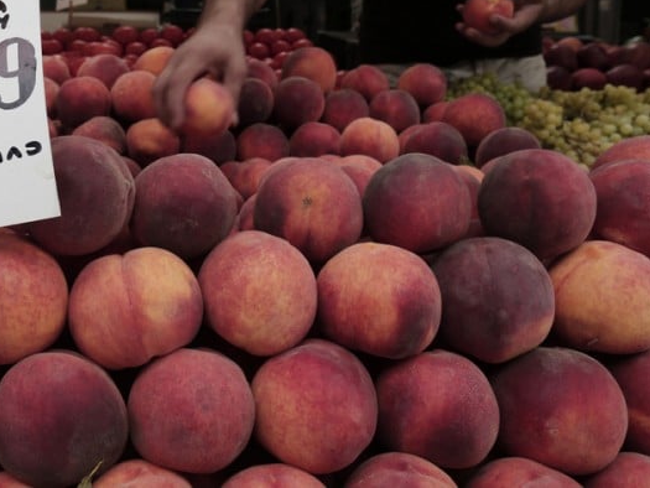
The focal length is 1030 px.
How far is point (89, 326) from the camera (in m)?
0.548
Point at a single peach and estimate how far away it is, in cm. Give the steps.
Position in the image: (560, 410)
Edge pixels: (498, 369), (619, 448)
Size in pixels = √((619 - 498)² + (448 - 369)²) = 145 px
Real size ≈ 7.8 cm
Depth = focal length × real size / size in pixels = 1030 × 7.8 / 145 = 55.4 cm
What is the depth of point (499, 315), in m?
0.555
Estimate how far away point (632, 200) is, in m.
0.615
